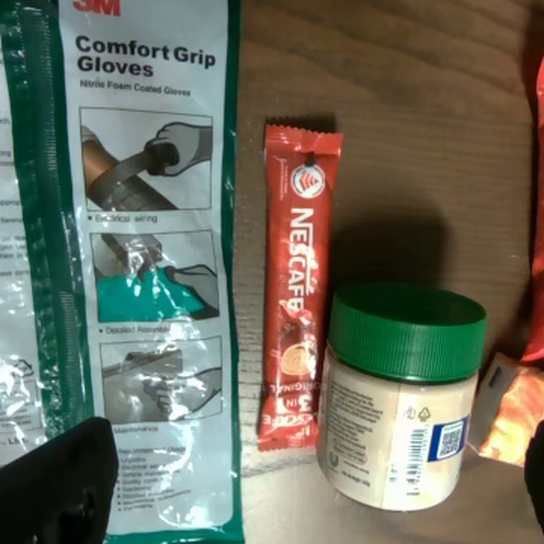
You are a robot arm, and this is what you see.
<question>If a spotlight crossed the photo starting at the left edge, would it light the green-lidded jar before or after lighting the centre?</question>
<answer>after</answer>
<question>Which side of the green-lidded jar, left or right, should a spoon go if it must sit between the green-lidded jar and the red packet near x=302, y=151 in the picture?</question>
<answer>left</answer>
